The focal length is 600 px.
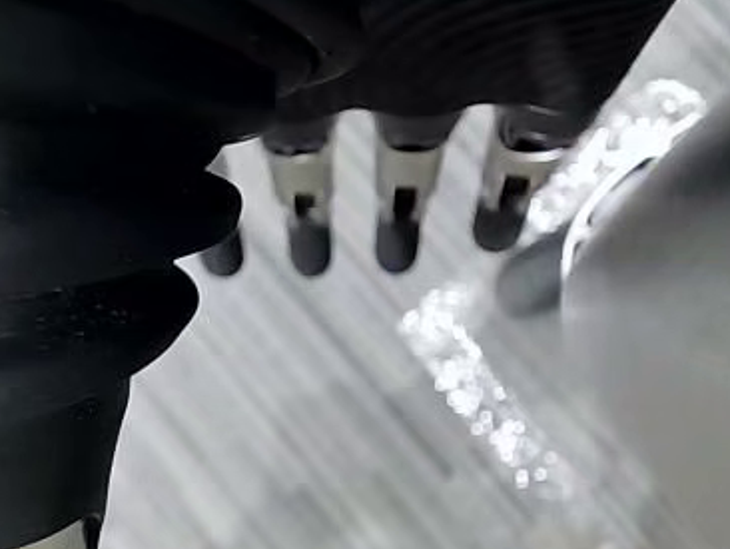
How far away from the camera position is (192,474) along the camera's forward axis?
62.1 cm

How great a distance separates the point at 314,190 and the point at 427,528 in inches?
19.24

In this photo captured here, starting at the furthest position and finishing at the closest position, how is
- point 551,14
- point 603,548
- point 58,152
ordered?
point 603,548 > point 551,14 > point 58,152

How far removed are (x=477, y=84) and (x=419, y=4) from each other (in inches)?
1.08

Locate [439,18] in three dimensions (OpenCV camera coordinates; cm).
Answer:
(1.0, -3.6, 9.2)

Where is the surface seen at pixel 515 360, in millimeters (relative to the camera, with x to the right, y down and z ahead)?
(140, 81, 568)

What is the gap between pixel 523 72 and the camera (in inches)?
4.30

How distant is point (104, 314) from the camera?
0.202ft

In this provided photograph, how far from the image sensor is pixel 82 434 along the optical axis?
0.065m

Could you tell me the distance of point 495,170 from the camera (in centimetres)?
16.4

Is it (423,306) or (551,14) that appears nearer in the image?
(551,14)

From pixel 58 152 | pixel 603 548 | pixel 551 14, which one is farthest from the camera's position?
pixel 603 548

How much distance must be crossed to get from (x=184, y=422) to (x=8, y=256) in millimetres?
614

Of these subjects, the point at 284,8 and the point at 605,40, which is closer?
the point at 284,8

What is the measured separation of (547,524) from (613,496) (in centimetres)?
6.4

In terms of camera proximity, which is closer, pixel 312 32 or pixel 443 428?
pixel 312 32

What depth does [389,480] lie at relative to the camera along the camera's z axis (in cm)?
58.5

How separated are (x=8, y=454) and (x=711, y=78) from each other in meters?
0.666

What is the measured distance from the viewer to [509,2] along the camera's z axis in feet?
0.299

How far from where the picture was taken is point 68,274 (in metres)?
0.056

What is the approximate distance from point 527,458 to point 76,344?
1.842 feet

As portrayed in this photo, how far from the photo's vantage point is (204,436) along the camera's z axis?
61.9 cm

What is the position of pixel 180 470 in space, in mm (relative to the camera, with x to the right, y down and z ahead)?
(-198, 211, 624)
